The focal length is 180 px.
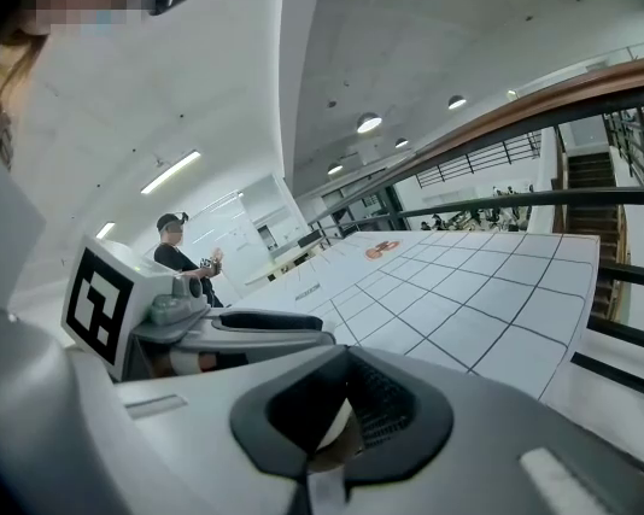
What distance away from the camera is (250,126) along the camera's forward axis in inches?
132.75

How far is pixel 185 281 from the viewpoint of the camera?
0.134 metres

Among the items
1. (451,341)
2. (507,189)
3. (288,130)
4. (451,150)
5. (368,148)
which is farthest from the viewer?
(368,148)

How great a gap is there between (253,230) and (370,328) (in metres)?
4.083

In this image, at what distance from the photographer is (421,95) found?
135.10 inches

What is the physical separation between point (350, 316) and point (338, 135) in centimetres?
587.4

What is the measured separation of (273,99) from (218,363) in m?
2.388

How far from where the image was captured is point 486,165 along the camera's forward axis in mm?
3598

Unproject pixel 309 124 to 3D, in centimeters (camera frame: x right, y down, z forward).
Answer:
(-37.8, -311.4, 377.4)

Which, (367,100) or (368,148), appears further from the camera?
(368,148)

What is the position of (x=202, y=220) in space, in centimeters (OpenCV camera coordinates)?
(-266.0, -81.0, 371.1)

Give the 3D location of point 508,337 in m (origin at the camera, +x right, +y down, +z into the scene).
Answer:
(0.178, 0.080, 0.114)

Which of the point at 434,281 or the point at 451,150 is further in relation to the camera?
the point at 451,150

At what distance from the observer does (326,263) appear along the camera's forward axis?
75.2cm

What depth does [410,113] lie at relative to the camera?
13.971ft

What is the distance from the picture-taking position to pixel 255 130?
3.445 metres

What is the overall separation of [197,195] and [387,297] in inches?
181.16

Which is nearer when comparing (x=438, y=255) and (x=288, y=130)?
(x=438, y=255)

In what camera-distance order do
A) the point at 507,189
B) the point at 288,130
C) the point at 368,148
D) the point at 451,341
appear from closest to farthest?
the point at 451,341 → the point at 288,130 → the point at 507,189 → the point at 368,148

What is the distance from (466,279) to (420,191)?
691.5cm

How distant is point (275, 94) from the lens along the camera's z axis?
143.1 cm

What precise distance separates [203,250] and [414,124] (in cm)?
679.5

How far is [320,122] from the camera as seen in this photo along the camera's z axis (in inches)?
150.06
